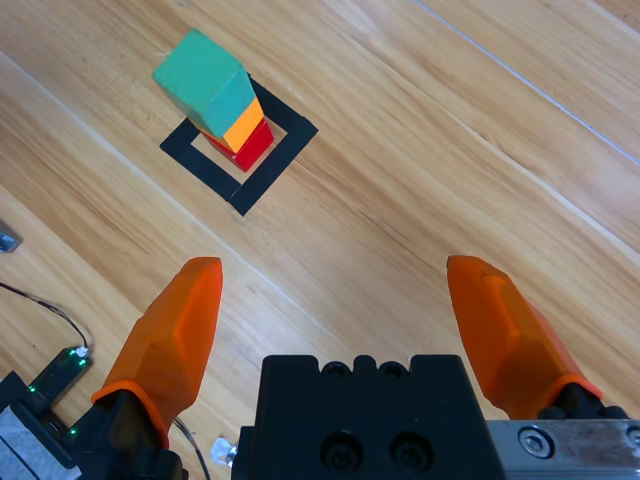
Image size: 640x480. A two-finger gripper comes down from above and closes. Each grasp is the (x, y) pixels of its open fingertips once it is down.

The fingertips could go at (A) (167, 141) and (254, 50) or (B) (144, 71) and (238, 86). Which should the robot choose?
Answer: A

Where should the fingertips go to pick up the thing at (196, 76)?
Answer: [[177, 143], [248, 51]]

